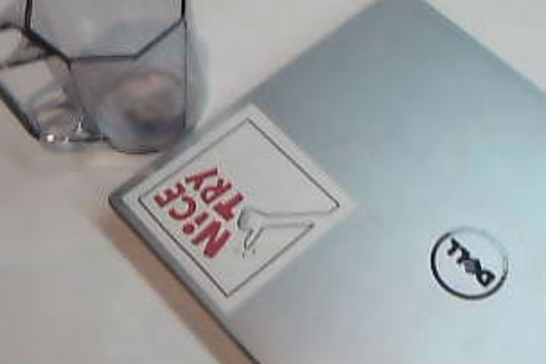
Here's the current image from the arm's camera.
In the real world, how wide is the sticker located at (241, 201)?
Somewhere near 3.6 inches.
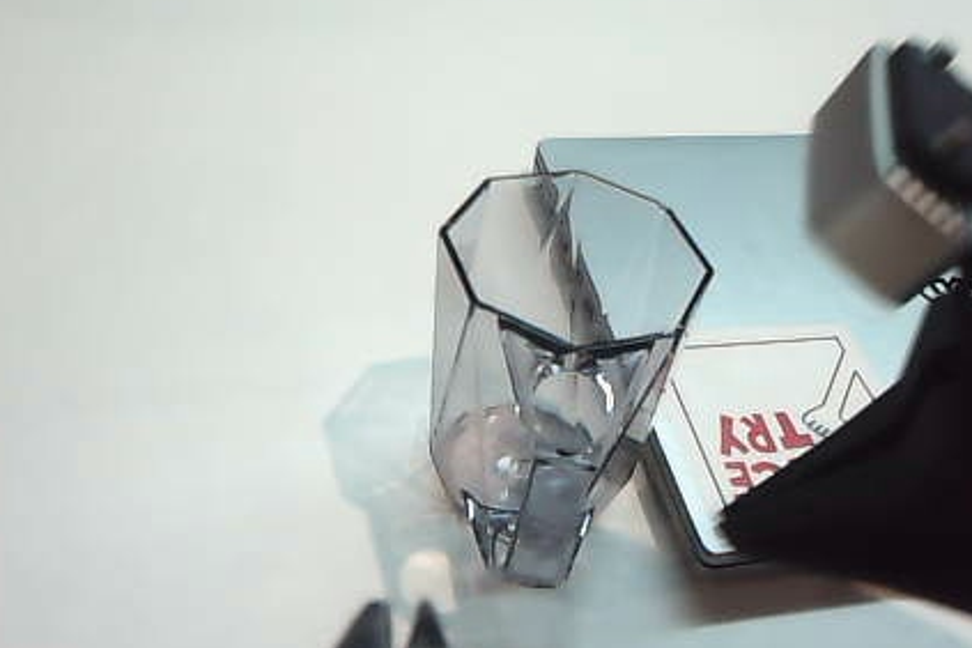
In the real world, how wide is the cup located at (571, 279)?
Somewhere near 2.7 inches.
